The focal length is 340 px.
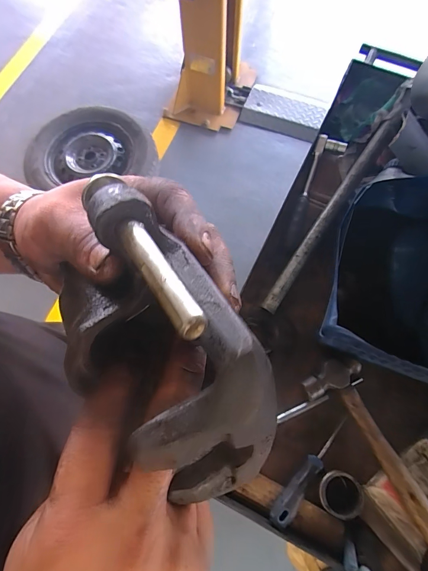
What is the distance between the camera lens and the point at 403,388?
0.50 m

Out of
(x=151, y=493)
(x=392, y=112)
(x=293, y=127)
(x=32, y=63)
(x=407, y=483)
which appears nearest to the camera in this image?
(x=151, y=493)

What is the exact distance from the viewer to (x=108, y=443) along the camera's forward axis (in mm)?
145

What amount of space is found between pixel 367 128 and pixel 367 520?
2.022 ft

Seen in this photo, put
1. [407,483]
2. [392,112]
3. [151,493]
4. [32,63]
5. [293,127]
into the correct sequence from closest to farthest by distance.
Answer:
[151,493] < [407,483] < [392,112] < [293,127] < [32,63]

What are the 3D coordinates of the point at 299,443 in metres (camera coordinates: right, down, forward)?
(0.118, 0.219, 0.476)

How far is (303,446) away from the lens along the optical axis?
0.47m

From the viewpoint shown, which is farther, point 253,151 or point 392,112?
point 253,151

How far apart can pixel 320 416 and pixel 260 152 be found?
4.840 ft

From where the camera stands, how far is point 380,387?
505 mm

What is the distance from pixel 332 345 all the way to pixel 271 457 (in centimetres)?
17.7

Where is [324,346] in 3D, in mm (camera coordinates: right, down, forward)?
(162, 90, 505)

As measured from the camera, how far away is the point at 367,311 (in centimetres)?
78.2

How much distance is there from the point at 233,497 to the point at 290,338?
0.770 feet

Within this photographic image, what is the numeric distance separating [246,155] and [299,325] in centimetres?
136.8

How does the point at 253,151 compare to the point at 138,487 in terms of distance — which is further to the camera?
the point at 253,151

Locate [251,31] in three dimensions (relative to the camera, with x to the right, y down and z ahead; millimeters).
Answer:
(206, -1412, 1880)

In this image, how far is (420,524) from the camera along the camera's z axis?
16.66 inches

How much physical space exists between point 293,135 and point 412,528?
161.2cm

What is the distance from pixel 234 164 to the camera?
1744 mm

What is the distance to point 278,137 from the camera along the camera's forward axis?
167.3cm

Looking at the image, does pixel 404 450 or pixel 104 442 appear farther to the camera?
pixel 404 450

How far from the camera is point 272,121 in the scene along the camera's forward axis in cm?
166.4
